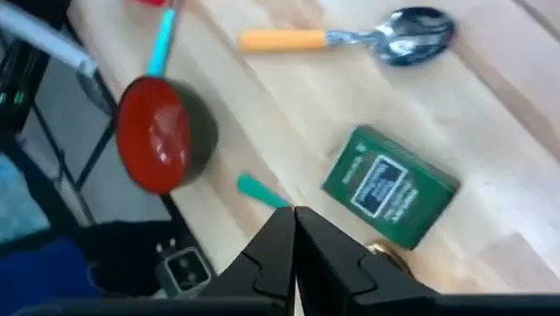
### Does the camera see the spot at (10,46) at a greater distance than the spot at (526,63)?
Yes.

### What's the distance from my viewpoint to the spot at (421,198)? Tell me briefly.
Approximately 243 millimeters.

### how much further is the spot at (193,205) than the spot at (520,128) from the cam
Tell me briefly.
About 176 millimeters.

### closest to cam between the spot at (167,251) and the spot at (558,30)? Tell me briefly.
The spot at (558,30), it seems.

